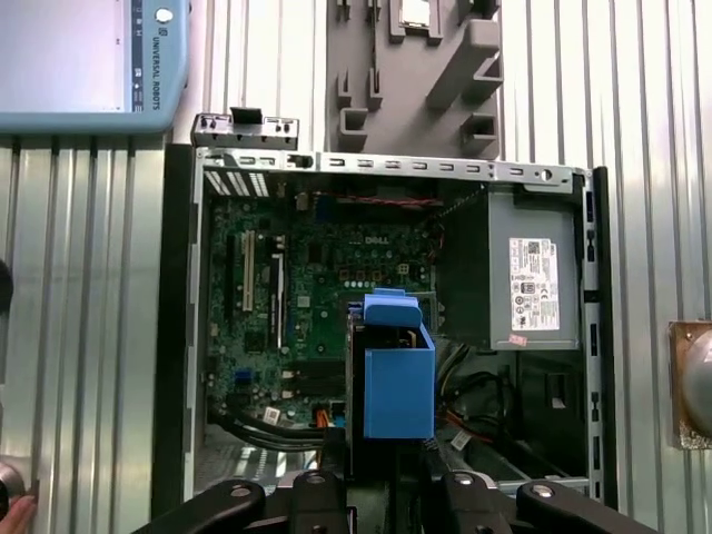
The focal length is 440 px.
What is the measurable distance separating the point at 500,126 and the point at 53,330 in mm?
568

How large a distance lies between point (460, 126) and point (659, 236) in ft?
0.977

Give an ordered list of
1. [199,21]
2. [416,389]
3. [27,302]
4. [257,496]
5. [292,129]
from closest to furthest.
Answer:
1. [257,496]
2. [416,389]
3. [292,129]
4. [27,302]
5. [199,21]

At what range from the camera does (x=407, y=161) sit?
348mm

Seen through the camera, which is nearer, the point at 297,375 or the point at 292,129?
the point at 292,129

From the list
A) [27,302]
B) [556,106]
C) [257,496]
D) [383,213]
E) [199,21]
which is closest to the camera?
[257,496]

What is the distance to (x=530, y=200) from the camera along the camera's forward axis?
37.4 centimetres

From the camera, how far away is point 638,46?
1.904 ft

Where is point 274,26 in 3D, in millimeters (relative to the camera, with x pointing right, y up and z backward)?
(-98, 292, -519)

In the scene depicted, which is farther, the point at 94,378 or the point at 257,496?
the point at 94,378

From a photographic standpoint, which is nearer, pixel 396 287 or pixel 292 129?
pixel 292 129

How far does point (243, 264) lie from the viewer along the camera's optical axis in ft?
1.556

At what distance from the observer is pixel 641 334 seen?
551 mm

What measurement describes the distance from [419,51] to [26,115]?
44.0 cm

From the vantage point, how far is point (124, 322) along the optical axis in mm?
473

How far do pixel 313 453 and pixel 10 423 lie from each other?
0.321m

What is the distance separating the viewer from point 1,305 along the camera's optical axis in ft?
1.493

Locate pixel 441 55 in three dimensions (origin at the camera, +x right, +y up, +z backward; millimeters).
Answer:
(104, 266, -536)

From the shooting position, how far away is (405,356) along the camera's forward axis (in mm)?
124

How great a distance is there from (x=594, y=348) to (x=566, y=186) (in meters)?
0.137

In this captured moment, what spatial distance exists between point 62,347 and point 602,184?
551mm

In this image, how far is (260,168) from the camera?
33.4 cm

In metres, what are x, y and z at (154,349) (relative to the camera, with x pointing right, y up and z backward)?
(-0.219, -0.084, -0.473)
